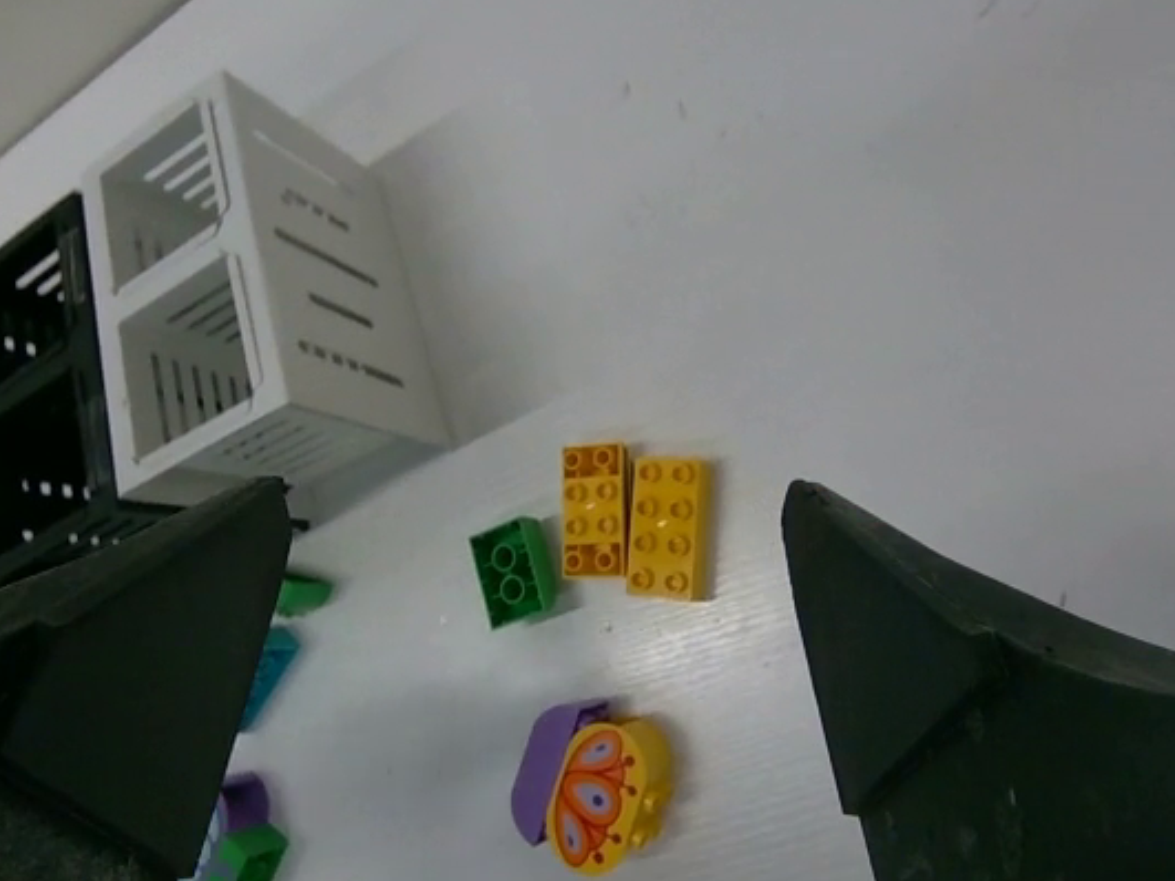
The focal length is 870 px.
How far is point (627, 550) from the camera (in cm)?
40.3
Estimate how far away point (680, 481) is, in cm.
39.2
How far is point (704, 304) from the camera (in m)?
0.427
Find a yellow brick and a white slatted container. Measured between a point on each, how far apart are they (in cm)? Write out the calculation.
Yellow brick: at (671, 485), depth ≈ 39.5 cm
White slatted container: at (260, 326), depth ≈ 37.8 cm
Gap in the image plane ≈ 19.5 cm
Depth gap = 39.5 − 37.8 = 1.7 cm
Total distance = √(gap in the image plane² + depth gap²) = √(19.5² + 1.7²) = 19.6 cm
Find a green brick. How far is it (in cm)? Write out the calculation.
Pixel: (514, 574)
Edge pixels: (503, 524), (527, 616)
Apparent span = √((527 − 503)² + (616 − 524)²) = 95 px
Real span ≈ 4.6 cm
Depth = focal length × real span ÷ apparent span = 870 × 4.6 ÷ 95 = 42.1 cm
